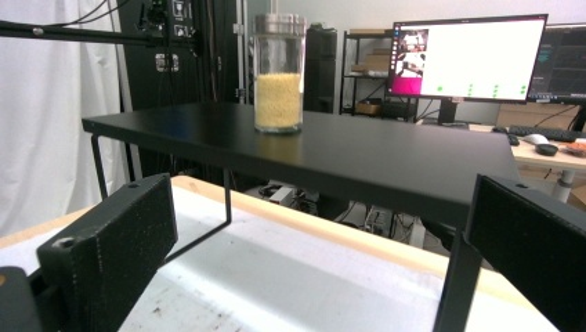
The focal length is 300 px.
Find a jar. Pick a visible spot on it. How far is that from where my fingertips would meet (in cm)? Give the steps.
Where the fingertips would meet: at (316, 182), depth ≈ 11.2 cm
Jar: at (279, 28), depth ≈ 24.8 cm
Ahead = object depth - fingertip depth = 24.8 - 11.2 = 13.6 cm
Right of the fingertips ≈ -1.9 cm
Down from the fingertips ≈ -12.0 cm
Total distance = √(ahead² + right² + down²) = √(13.6² + (-1.9)² + (-12.0)²) = 18.2 cm
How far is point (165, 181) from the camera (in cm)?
8.6
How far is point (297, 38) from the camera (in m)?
0.256
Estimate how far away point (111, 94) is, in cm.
167.4
